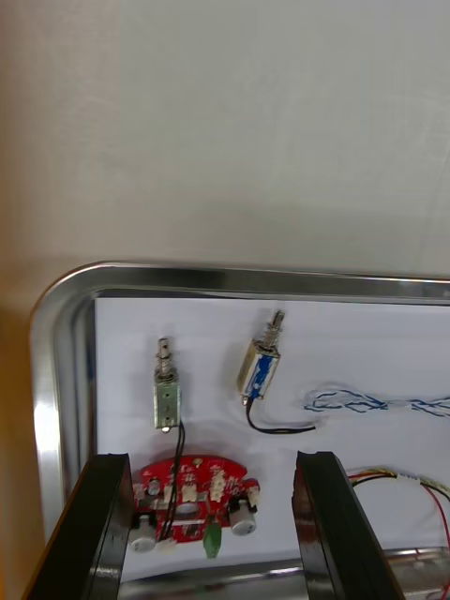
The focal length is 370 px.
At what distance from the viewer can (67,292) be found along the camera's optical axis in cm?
15.8

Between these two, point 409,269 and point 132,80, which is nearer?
point 132,80

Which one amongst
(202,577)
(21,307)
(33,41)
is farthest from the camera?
(202,577)

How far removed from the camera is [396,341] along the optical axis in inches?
9.23

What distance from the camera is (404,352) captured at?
23.8 cm

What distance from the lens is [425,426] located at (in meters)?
0.263

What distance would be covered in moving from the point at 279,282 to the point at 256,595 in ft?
0.785

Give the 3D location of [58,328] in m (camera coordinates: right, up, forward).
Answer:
(-0.070, -0.017, 0.164)

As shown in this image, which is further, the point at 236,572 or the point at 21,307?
the point at 236,572

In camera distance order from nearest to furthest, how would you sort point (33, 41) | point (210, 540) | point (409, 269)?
point (33, 41), point (409, 269), point (210, 540)

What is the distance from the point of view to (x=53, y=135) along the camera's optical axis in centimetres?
16.4

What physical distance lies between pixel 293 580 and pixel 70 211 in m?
0.300

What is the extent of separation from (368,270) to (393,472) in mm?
164

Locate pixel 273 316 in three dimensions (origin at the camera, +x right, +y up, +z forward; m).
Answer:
(0.033, -0.015, 0.212)

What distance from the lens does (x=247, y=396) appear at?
0.213m

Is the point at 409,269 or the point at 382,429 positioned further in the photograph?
the point at 382,429

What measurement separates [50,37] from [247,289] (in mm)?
136

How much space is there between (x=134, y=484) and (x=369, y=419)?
160 millimetres

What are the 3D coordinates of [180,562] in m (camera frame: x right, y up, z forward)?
(-0.026, -0.195, 0.261)

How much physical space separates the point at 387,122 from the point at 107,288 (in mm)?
164

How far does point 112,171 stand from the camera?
17.4 centimetres

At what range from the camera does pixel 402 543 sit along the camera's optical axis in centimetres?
30.0

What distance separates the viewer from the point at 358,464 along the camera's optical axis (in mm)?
263
